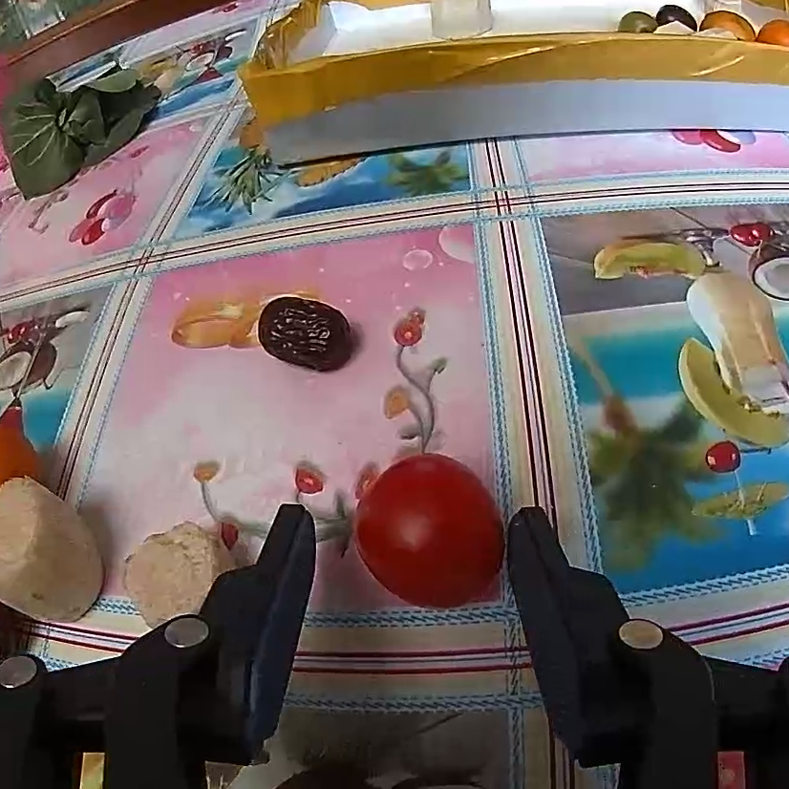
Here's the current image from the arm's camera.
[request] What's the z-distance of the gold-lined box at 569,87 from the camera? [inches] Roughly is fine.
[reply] It's about 8 inches away.
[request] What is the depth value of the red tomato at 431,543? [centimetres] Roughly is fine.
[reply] Approximately 11 centimetres.
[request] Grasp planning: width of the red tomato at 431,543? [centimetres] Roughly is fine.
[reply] Something like 3 centimetres.
